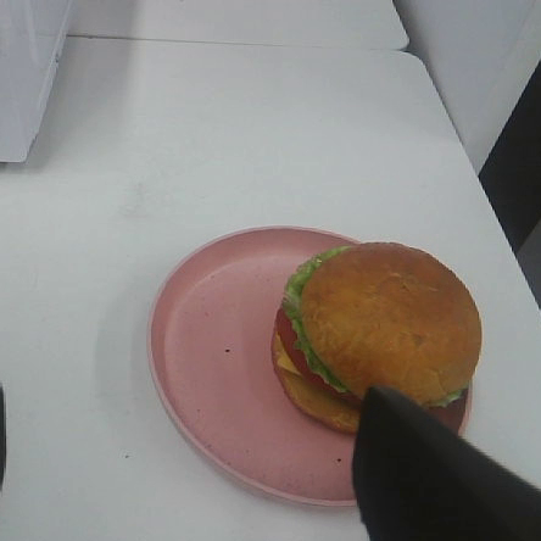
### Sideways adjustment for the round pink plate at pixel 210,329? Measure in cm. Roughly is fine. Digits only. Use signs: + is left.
-2

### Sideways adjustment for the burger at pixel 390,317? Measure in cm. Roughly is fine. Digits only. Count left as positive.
-11

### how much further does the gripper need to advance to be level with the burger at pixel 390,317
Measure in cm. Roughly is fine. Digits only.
19

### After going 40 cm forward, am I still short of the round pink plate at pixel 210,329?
no

